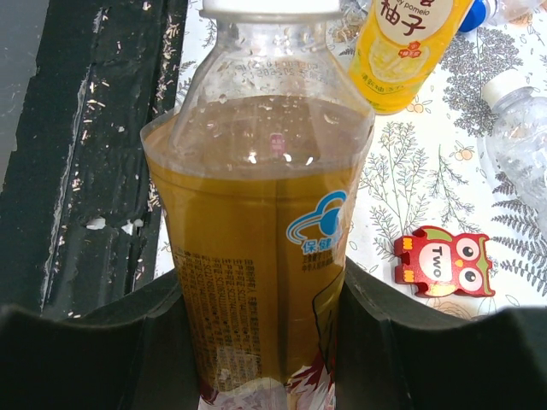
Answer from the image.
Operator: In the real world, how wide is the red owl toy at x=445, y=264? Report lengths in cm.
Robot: 7 cm
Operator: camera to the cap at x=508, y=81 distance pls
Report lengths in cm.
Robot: 28 cm
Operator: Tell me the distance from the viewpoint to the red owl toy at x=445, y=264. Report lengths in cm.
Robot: 25 cm
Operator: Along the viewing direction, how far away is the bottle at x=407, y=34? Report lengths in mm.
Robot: 224 mm
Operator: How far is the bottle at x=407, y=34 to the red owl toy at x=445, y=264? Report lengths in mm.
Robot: 168 mm
